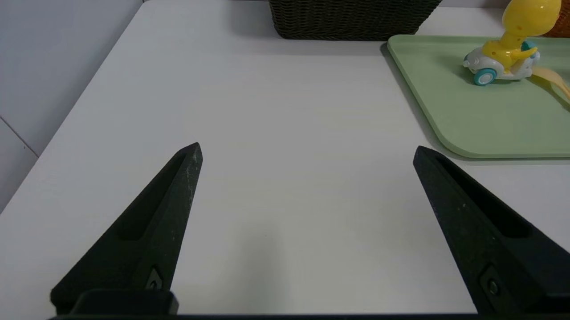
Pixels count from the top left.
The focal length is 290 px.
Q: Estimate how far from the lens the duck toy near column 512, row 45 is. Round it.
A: Approx. 37 centimeters.
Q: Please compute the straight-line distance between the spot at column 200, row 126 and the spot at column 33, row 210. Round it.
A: Approx. 17 centimeters.
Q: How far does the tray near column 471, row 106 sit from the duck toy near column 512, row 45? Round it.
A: Approx. 10 centimeters.
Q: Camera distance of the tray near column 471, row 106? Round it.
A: Approx. 37 centimeters.
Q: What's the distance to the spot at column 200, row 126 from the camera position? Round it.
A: Approx. 33 centimeters.
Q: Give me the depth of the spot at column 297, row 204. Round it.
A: Approx. 26 centimeters.
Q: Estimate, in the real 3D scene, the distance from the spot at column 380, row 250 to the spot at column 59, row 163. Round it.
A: Approx. 32 centimeters.
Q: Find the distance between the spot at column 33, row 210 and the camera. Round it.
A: Approx. 25 centimeters.
